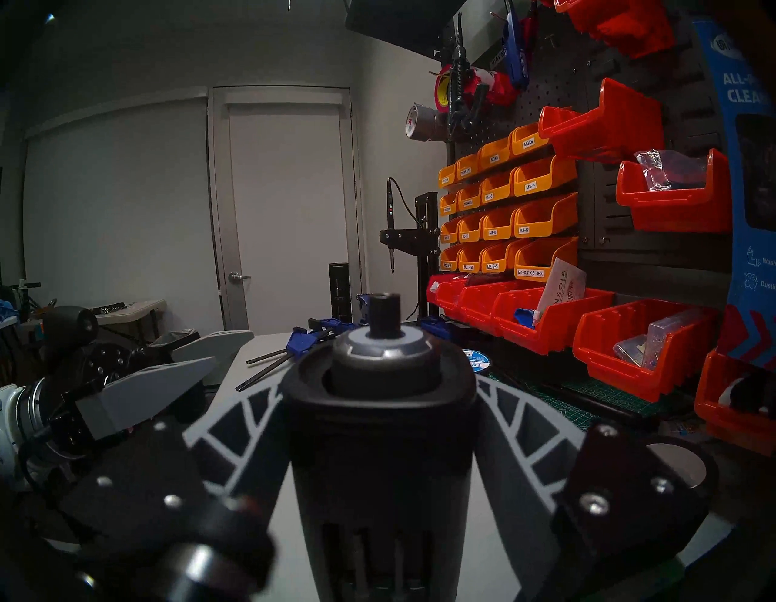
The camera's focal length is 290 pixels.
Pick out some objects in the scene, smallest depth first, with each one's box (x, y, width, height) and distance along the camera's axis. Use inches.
red plastic bin: [538, 78, 126, 85]; 11.0 in
red plastic bin: [573, 299, 146, 104]; 12.9 in
red plastic bin: [493, 286, 121, 69]; 14.9 in
green cutting mat: [526, 377, 148, 54]; 17.0 in
orange plastic bin: [512, 156, 65, 41]; 20.0 in
orange plastic bin: [513, 193, 65, 45]; 20.5 in
red plastic bin: [459, 280, 77, 56]; 21.7 in
orange plastic bin: [514, 237, 64, 46]; 21.7 in
red plastic bin: [435, 277, 32, 45]; 25.1 in
orange plastic bin: [480, 239, 51, 34]; 25.2 in
red plastic bin: [426, 273, 40, 33]; 29.1 in
orange plastic bin: [440, 216, 23, 28]; 32.1 in
orange plastic bin: [440, 244, 22, 27]; 32.2 in
white door: [221, 102, 131, 232]; 87.9 in

